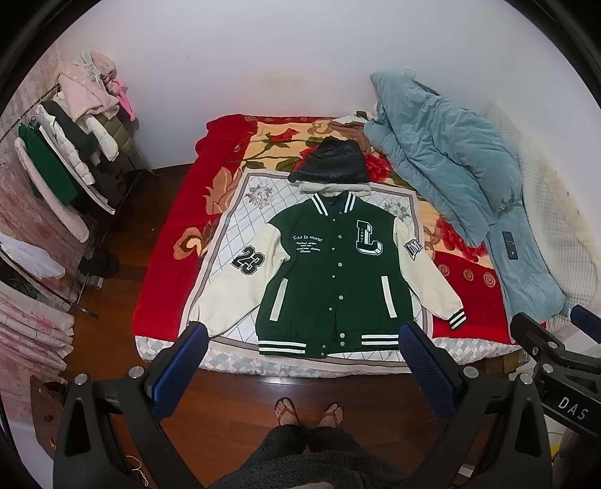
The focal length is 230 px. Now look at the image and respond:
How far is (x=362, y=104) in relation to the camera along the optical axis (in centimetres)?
112.8

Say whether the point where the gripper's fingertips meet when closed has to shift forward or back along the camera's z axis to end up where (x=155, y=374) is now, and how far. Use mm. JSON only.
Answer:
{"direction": "back", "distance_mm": 65}

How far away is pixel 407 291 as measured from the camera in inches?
27.99

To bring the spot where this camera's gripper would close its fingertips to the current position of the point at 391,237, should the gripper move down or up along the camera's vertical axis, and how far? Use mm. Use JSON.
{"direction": "up", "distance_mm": 112}

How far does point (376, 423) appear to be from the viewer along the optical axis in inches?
33.31

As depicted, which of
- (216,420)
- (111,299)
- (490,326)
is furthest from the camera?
(111,299)

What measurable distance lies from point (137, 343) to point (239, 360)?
391 mm

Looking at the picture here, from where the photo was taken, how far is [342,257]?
0.769 m

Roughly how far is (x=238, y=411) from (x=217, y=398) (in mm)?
117

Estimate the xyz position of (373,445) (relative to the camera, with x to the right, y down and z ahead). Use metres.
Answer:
(0.340, 0.908, 0.795)

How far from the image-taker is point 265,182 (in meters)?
0.959

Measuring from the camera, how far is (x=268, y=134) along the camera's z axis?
1.145 metres

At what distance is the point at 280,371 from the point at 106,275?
1.426 meters

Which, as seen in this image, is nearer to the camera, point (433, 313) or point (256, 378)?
point (433, 313)

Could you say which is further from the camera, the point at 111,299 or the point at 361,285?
the point at 111,299

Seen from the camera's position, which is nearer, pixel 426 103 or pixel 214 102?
pixel 426 103

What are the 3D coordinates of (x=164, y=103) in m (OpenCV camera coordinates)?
(-0.931, -1.036, 1.069)

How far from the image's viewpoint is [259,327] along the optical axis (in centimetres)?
61.2

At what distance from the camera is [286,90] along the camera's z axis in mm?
1086

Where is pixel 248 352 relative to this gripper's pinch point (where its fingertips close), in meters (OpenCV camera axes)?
(-0.161, 0.246, 0.496)

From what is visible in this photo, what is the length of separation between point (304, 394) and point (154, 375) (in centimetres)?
104.2

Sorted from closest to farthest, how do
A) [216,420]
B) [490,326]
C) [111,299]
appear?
[490,326]
[216,420]
[111,299]

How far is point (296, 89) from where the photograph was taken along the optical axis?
108.3 cm

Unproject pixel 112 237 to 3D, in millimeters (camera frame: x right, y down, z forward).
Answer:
(-1480, -154, 1319)

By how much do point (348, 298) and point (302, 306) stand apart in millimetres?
143

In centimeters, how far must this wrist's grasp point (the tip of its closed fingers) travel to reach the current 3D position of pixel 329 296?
57.2

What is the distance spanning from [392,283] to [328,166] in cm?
51.3
